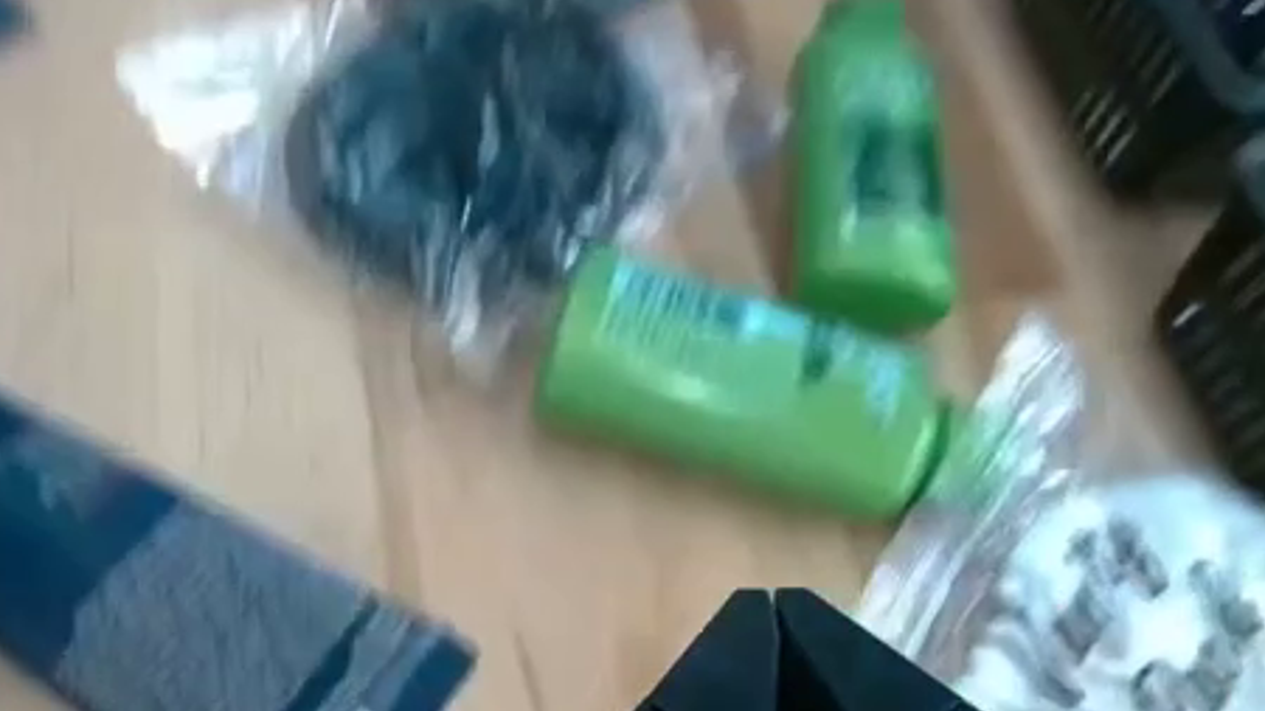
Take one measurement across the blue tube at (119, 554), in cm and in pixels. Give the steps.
Physical span ≈ 3.5 cm
Edges: (47, 688), (159, 480)
Span in pixels = √((159 - 47)² + (688 - 480)²) = 236 px
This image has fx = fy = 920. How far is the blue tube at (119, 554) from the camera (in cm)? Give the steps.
Distance = focal length · physical span / span in pixels = 920 · 3.5 / 236 = 13.6 cm
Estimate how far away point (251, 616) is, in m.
0.151
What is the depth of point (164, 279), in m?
0.183
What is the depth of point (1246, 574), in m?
0.187
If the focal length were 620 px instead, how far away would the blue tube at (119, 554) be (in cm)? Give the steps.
Distance = focal length · physical span / span in pixels = 620 · 3.5 / 236 = 9.2 cm
